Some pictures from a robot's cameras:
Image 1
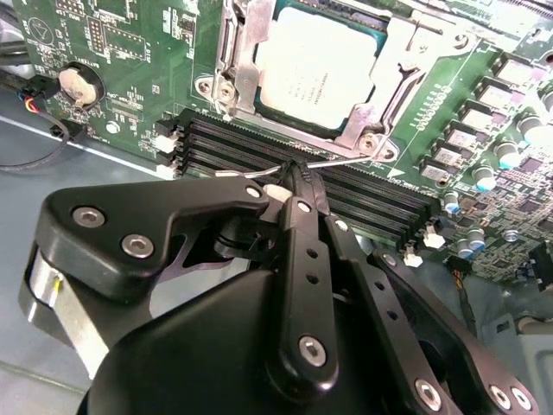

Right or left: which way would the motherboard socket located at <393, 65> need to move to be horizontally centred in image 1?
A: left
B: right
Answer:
A: left
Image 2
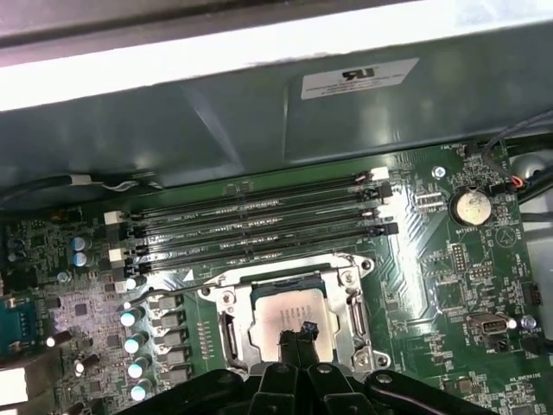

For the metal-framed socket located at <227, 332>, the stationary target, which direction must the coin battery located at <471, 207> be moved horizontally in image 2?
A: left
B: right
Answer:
A: left
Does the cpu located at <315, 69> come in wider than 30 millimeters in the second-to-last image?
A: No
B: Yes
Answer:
B: Yes
